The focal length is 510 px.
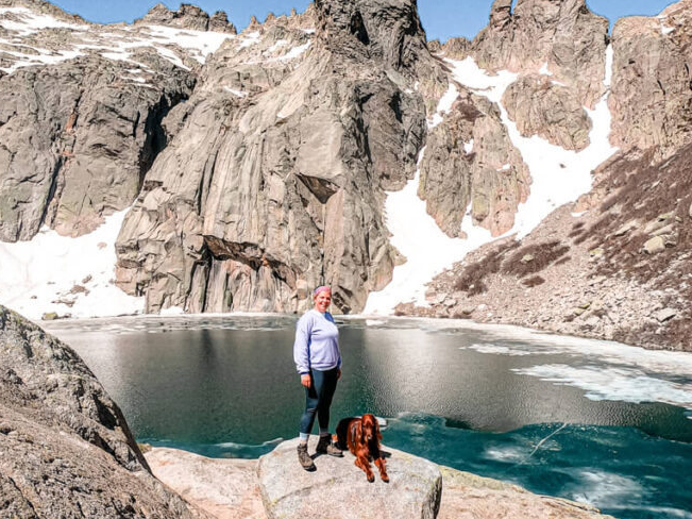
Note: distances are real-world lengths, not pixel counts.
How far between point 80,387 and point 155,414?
15.4 meters

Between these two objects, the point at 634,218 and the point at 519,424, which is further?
the point at 634,218

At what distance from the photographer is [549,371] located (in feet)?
92.3

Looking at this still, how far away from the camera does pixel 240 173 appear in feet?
252

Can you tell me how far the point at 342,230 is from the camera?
6871 centimetres

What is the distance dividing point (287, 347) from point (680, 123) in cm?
5627

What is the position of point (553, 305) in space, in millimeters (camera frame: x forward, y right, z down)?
(46711, 18841, 4195)

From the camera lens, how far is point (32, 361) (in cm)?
847

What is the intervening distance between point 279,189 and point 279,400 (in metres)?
51.6

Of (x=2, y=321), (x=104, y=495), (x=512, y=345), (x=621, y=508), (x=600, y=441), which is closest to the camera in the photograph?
(x=104, y=495)

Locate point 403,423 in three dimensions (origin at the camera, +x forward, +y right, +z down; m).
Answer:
(20.55, 2.29, 6.56)

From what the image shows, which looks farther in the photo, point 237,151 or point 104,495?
point 237,151

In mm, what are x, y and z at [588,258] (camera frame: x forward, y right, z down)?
(51070, 24102, -63)

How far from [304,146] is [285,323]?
27441mm

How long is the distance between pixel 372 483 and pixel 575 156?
82451mm

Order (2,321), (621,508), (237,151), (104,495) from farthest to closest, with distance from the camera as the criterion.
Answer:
1. (237,151)
2. (621,508)
3. (2,321)
4. (104,495)

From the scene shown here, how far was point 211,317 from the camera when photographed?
230 feet

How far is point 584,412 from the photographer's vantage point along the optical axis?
20.9 metres

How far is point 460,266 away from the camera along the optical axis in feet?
220

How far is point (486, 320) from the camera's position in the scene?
52.4m

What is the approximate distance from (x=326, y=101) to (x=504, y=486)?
69678 mm

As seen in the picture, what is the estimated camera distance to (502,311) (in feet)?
170

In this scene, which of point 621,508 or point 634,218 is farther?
point 634,218
